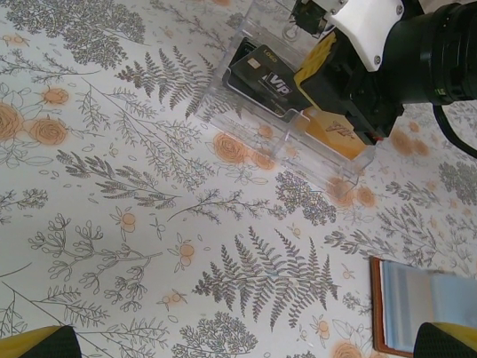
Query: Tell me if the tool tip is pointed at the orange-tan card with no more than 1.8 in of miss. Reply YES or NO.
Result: NO
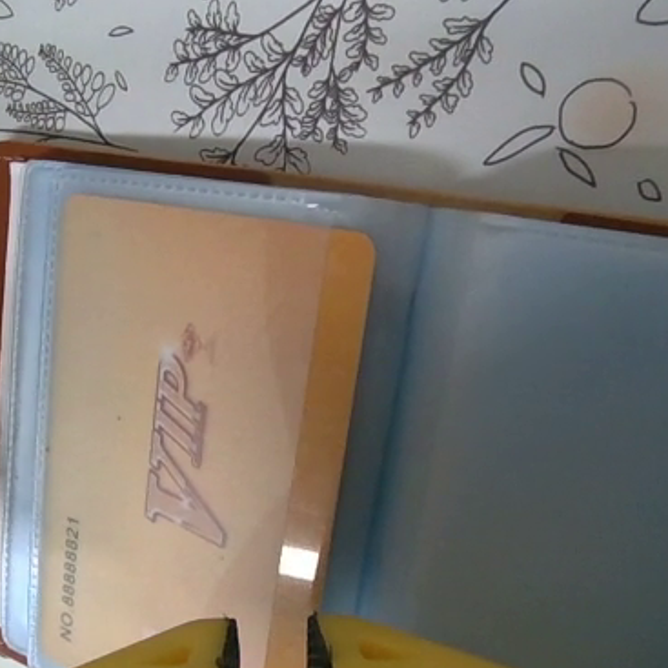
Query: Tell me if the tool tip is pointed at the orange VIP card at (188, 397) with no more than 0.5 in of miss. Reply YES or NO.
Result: NO
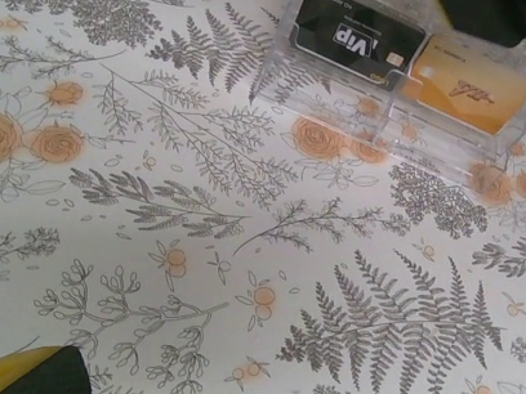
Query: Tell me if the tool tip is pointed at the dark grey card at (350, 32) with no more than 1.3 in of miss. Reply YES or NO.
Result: YES
